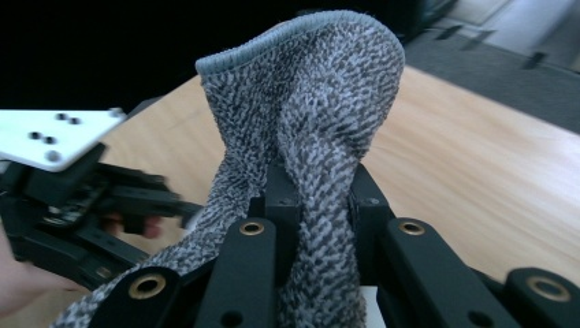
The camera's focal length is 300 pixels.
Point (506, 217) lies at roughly 26.8 cm from the camera.
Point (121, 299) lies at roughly 5.3 cm from the camera.
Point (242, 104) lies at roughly 9.3 cm from the camera.
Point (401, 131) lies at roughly 34.3 cm from the camera.
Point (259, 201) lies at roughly 8.6 cm from the camera.
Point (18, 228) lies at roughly 17.2 cm from the camera.
